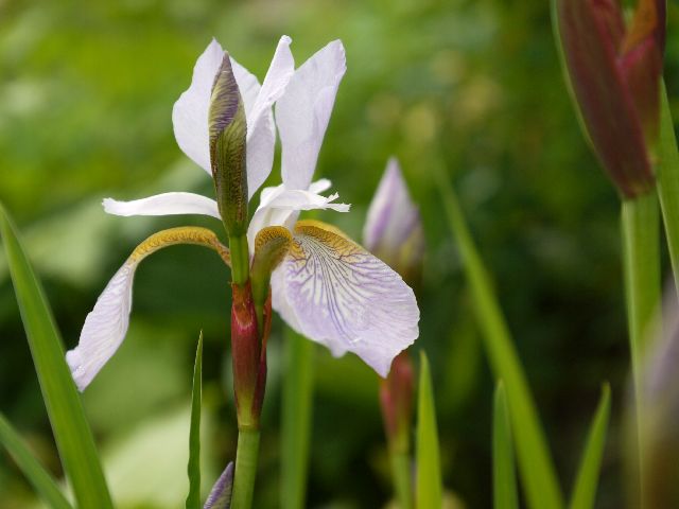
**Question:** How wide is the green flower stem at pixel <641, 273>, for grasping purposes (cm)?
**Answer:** 0.8

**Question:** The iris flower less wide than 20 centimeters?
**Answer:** yes

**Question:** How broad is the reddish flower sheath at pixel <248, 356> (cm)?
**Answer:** 0.7

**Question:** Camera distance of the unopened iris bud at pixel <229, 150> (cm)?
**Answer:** 26.9

